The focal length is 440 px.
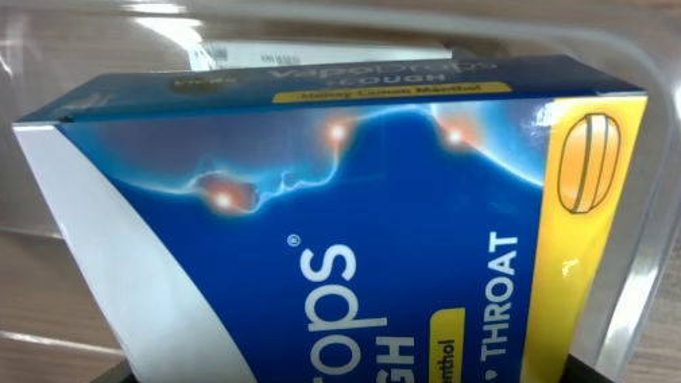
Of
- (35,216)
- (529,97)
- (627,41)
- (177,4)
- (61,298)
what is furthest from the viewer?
(61,298)

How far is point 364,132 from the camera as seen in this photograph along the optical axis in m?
0.05

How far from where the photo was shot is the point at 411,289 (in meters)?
0.06

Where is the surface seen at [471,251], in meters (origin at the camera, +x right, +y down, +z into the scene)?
(0.018, 0.008, 0.059)

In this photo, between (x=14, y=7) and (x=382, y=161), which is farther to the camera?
(x=14, y=7)

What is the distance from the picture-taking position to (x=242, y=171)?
0.180ft

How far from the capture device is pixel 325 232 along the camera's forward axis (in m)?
0.06

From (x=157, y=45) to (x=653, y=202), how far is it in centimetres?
22.0

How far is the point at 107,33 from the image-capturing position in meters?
0.19

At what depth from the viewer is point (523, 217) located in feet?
0.19

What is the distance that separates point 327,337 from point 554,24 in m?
0.15

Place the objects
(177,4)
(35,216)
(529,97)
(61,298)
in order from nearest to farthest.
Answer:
(529,97)
(177,4)
(35,216)
(61,298)

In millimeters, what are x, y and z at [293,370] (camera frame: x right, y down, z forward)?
(-7, 27, 67)

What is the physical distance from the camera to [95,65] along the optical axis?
0.646 feet

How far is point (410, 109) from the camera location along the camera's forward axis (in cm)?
5.2

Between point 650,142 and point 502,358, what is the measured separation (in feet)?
0.49

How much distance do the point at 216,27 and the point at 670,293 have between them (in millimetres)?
231

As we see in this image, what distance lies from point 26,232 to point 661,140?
30.8 centimetres

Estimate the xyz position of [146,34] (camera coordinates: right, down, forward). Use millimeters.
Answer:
(-81, -66, 187)

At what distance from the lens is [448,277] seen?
0.199 feet

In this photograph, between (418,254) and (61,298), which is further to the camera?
(61,298)

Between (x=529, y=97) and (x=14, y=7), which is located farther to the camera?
(x=14, y=7)

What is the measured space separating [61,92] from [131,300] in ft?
0.59
